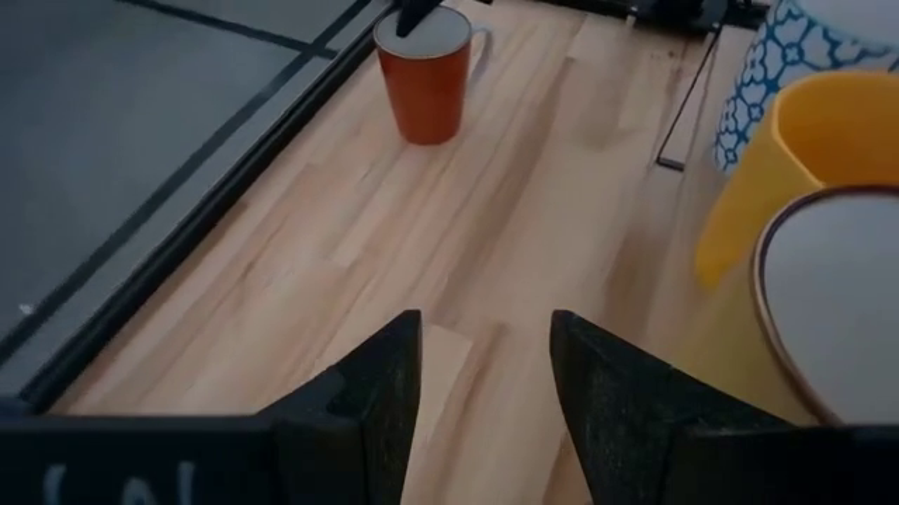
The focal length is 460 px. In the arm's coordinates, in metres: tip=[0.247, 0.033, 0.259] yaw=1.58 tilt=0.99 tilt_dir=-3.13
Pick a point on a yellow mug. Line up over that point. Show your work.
Yellow mug: pixel (825, 142)
Spot straight below the gripper: below the picture
Error right in the picture ≈ 0.163 m
Error up in the picture ≈ 0.121 m
Picture right, in the arm's axes = (cos(yaw), sin(yaw)) = (cos(1.58), sin(1.58)) = (-0.009, 1.000)
Picture up, in the arm's axes = (-sin(yaw), cos(yaw)) = (-1.000, -0.009)
Move = error right × picture right + error up × picture up = 0.163 × (-0.009, 1.000) + 0.121 × (-1.000, -0.009) = (-0.122, 0.162) m
Goal = tip + move = (0.247, 0.033) + (-0.122, 0.162) = (0.125, 0.195) m
Distance to move = √((-0.122)² + 0.162²) = 0.203 m
Lined up before moving (within 0.02 m)? 0.203 ≥ 0.02, so no
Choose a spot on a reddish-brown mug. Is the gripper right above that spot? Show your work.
Reddish-brown mug: pixel (423, 58)
Spot straight below the gripper: below the picture
Error right in the picture ≈ -0.040 m
Error up in the picture ≈ 0.351 m
Picture right, in the arm's axes = (cos(yaw), sin(yaw)) = (cos(1.58), sin(1.58)) = (-0.009, 1.000)
Picture up, in the arm's axes = (-sin(yaw), cos(yaw)) = (-1.000, -0.009)
Move = error right × picture right + error up × picture up = -0.040 × (-0.009, 1.000) + 0.351 × (-1.000, -0.009) = (-0.351, -0.043) m
Goal = tip + move = (0.247, 0.033) + (-0.351, -0.043) = (-0.104, -0.010) m
Distance to move = √((-0.351)² + (-0.043)²) = 0.354 m
Lined up (within 0.02 m)? 0.354 ≥ 0.02, so no
